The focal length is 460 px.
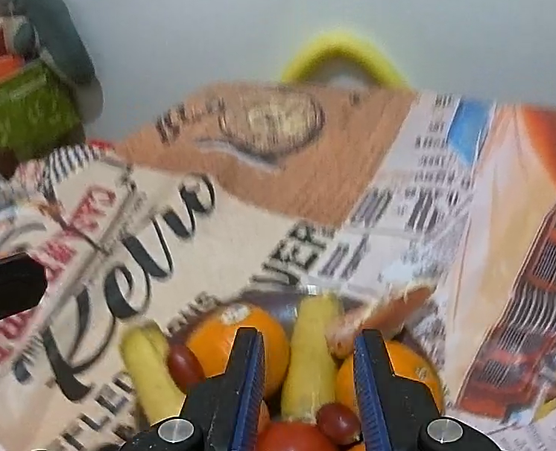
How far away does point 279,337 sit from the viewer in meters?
0.274

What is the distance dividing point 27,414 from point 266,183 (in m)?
0.333

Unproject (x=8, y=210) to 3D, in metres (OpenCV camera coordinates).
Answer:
(-0.472, -0.027, 0.709)

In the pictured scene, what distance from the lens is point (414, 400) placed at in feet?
0.293

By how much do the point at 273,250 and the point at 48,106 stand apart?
1.392 meters

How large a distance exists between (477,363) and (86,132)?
1746 mm

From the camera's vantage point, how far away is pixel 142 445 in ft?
0.237

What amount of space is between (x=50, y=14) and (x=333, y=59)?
37.68 inches

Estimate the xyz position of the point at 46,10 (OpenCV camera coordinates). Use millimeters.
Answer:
(-784, -718, 1288)

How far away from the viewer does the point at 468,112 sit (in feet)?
1.731

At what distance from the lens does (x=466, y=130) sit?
0.502 m

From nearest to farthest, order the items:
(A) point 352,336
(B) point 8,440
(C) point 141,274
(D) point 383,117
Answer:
1. (A) point 352,336
2. (B) point 8,440
3. (C) point 141,274
4. (D) point 383,117

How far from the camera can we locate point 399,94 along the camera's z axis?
23.92 inches

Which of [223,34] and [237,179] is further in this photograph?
[223,34]

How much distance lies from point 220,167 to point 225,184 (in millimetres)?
24

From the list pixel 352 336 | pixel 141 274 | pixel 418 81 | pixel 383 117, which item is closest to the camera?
pixel 352 336

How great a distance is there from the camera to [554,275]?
0.337 metres

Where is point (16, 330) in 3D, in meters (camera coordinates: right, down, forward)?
(-0.235, 0.091, 0.357)

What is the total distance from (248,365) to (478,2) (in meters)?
1.265

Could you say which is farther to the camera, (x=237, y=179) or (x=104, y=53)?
(x=104, y=53)

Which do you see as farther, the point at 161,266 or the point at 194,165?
the point at 194,165

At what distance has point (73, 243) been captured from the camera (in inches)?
17.34

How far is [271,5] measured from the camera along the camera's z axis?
4.059 ft
